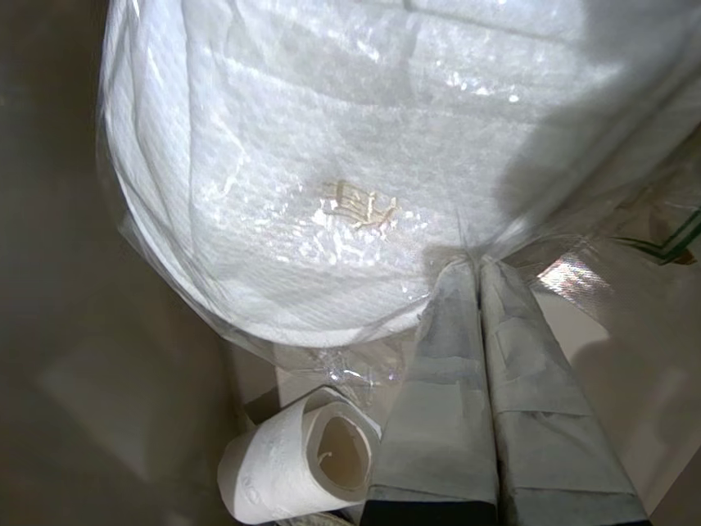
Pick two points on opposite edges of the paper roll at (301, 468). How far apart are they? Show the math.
Real size ≈ 6.3 cm
Edges: (272, 418), (326, 511)
Apparent size = √((326 - 272)² + (511 - 418)²) = 108 px
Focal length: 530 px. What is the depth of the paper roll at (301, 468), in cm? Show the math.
Depth = focal length × real size / apparent size = 530 × 6.3 / 108 = 30.9 cm
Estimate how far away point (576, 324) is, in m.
0.234
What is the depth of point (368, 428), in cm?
33.1
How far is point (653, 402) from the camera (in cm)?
24.4
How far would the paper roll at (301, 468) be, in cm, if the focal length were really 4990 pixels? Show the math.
Depth = focal length × real size / apparent size = 4990 × 6.3 / 108 = 291.1 cm
